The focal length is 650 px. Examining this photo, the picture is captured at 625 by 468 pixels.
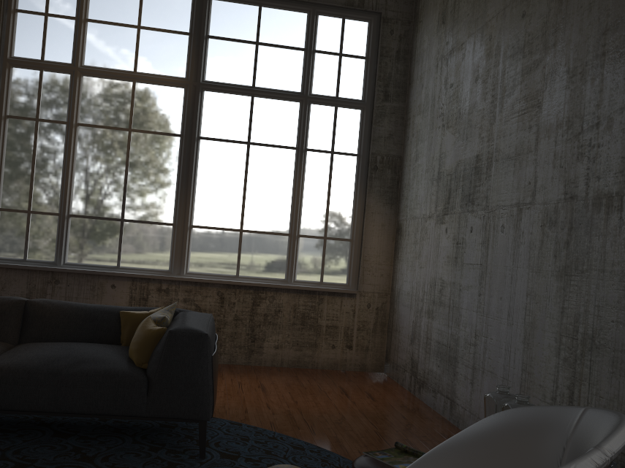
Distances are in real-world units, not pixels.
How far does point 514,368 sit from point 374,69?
450 centimetres

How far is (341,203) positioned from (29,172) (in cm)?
357

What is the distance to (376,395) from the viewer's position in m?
6.50

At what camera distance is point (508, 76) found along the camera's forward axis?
515 centimetres

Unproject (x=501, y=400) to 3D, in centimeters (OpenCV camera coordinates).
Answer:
(106, 94, 361)

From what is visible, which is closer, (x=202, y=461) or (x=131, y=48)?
(x=202, y=461)

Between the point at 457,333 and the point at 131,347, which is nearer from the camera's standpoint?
the point at 131,347

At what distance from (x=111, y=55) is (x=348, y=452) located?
5258 millimetres

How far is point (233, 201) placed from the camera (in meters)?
7.64

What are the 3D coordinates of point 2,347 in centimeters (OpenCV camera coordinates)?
(-221, 81, 462)

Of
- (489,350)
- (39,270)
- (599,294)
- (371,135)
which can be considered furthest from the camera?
(371,135)

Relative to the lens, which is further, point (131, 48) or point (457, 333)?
point (131, 48)

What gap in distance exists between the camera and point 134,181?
746cm

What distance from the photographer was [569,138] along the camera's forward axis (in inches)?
164

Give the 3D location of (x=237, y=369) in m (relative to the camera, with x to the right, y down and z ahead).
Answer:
(-0.84, 1.53, 7.29)

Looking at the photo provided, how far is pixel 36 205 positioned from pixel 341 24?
4.13 meters

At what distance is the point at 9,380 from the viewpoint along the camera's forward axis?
3984 millimetres

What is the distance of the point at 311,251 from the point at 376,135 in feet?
5.29

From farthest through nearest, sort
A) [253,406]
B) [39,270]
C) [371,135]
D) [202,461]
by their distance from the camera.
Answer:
[371,135], [39,270], [253,406], [202,461]

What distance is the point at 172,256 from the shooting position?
7506 mm

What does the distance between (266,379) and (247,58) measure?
147 inches

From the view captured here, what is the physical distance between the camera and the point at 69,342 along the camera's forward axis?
4585 millimetres

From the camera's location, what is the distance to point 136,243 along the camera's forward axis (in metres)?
7.46
